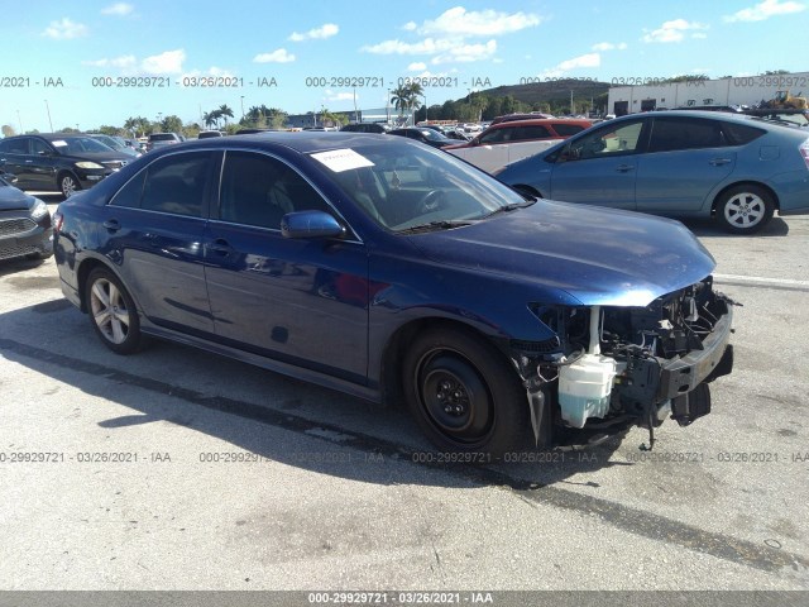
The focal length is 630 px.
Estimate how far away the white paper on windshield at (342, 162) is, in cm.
378.5
